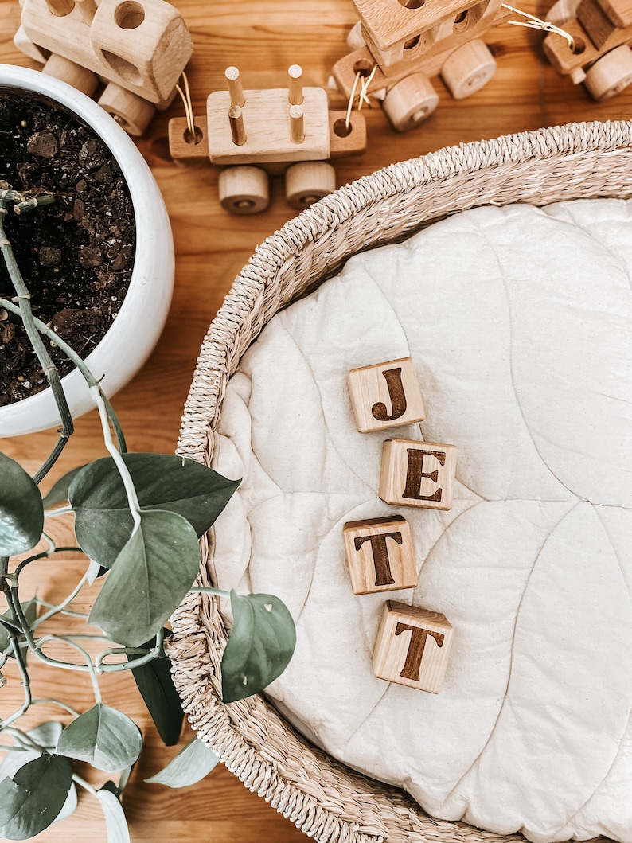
I need the width of the wooden toy wheel at 411,101.
[a] 11.3 centimetres
[b] 3.1 centimetres
[c] 7.4 centimetres
[d] 4.8 centimetres
Answer:
b
The pale wood toy at 268,141 — how long is it?
[a] 21.7 centimetres
[b] 12.8 centimetres
Answer:
b
Measure longest side of the green heart-shaped leaf at 151,492.
[a] 7.7 centimetres
[b] 14.7 centimetres
Answer:
a
Give me the width of the wooden letter block at 412,646, please.
[a] 8.4 centimetres
[b] 4.8 centimetres
[c] 15.0 centimetres
[d] 2.7 centimetres
Answer:
b
Seen from the camera, which is farther off, the green heart-shaped leaf at 151,492 or the pale wood toy at 268,141?
[a] the green heart-shaped leaf
[b] the pale wood toy
Answer:
b
Along the viewing direction, how far away is the wooden toy wheel at 411,101?
[a] 60.5 centimetres
[b] 93.2 centimetres
Answer:
a
